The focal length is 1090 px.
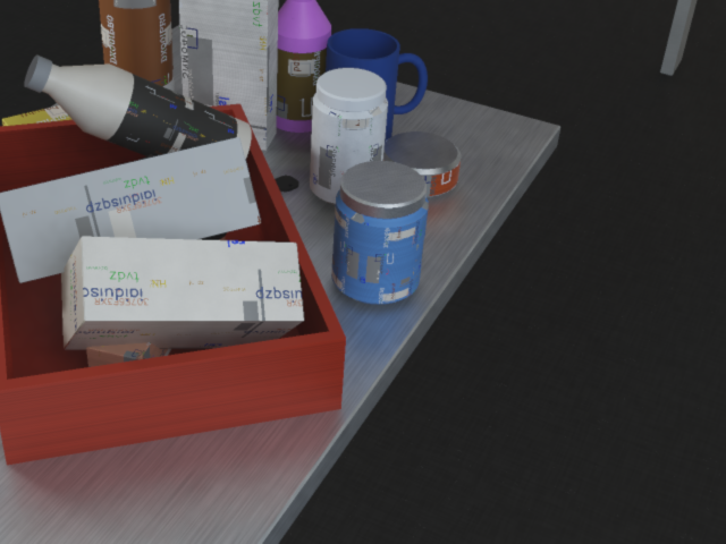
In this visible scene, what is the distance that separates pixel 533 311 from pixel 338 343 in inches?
50.17

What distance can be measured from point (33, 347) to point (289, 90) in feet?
1.435

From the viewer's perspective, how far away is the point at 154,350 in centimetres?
87.6

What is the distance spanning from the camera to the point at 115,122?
965 millimetres

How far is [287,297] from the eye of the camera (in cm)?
84.7

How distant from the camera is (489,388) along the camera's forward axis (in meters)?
1.883

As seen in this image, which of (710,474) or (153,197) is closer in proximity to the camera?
(153,197)

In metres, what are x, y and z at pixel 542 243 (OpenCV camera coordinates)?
(0.366, -0.059, 2.243)

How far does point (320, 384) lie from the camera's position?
85.4cm

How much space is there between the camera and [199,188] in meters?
0.878

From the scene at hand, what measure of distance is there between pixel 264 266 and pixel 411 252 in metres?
0.163

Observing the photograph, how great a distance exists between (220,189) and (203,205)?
0.062ft

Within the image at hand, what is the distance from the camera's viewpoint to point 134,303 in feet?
2.610

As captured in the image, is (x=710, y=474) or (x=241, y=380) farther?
(x=710, y=474)

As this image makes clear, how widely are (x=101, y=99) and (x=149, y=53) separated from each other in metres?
0.240

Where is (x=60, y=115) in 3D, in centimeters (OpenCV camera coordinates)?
(-32.6, -17.0, 117.1)

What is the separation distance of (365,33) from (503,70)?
5.649 ft

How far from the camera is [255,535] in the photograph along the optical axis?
770 mm

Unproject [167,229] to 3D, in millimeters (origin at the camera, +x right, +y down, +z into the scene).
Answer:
(-157, -34, 874)

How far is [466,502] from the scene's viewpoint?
1.673m
